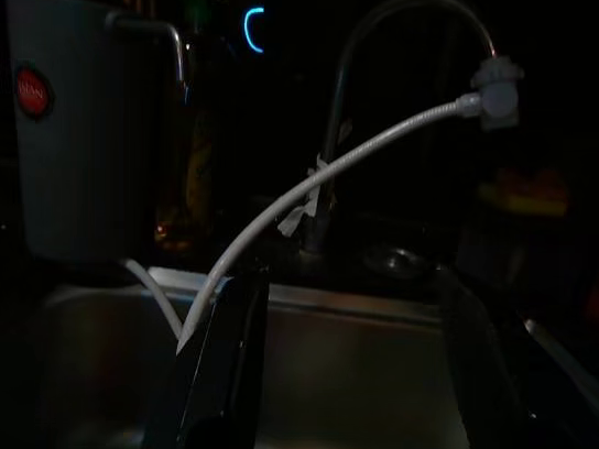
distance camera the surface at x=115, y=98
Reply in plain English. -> Looks like 15.0 inches.
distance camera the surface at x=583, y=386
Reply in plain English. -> Looks like 15.6 inches.
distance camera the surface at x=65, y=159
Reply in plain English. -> Looks like 15.2 inches.
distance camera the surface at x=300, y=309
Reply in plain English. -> Looks like 18.1 inches.
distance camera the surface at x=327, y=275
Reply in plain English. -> Looks like 18.9 inches.
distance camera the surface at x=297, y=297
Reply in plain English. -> Looks like 18.5 inches.
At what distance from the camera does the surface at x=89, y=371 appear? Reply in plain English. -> Its depth is about 17.1 inches.
